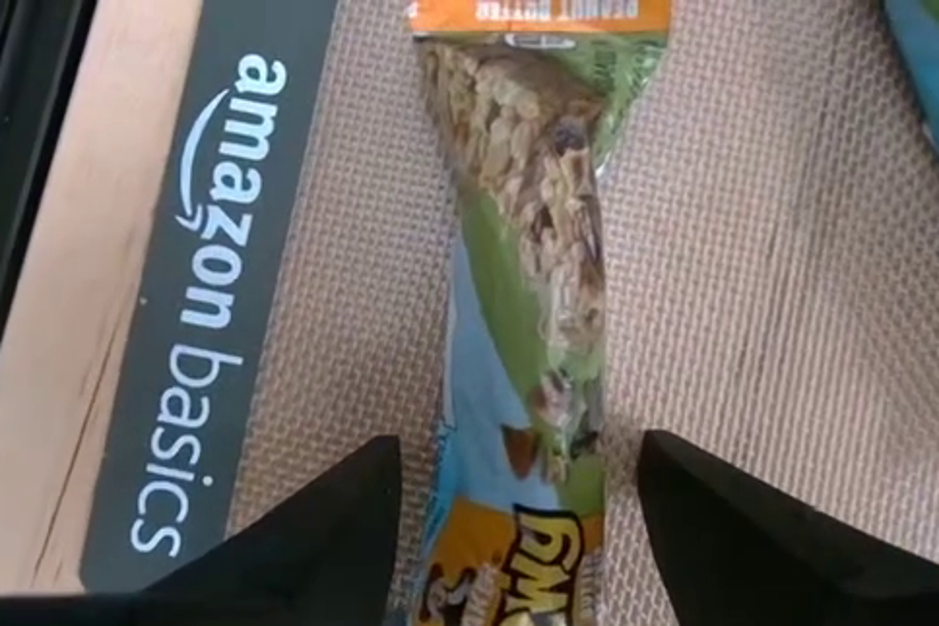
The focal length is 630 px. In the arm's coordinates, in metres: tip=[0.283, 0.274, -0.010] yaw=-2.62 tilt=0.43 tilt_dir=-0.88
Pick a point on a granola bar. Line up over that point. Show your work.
Granola bar: at (534, 369)
Where the gripper would land: (524, 457)
Error right in the image ≈ 0.001 m
Error up in the image ≈ 0.016 m
Image right, in the arm's axes = (cos(yaw), sin(yaw)) = (cos(-2.62), sin(-2.62)) = (-0.867, -0.498)
Image up, in the arm's axes = (-sin(yaw), cos(yaw)) = (0.498, -0.867)
Move = error right · image right + error up · image up = 0.001 · (-0.867, -0.498) + 0.016 · (0.498, -0.867) = (0.007, -0.014) m
New position = tip + move = (0.283, 0.274) + (0.007, -0.014) = (0.290, 0.260) m
Length of the move = √(0.007² + (-0.014)²) = 0.016 m
Lined up already (within 0.02 m)? 0.016 < 0.02, so yes
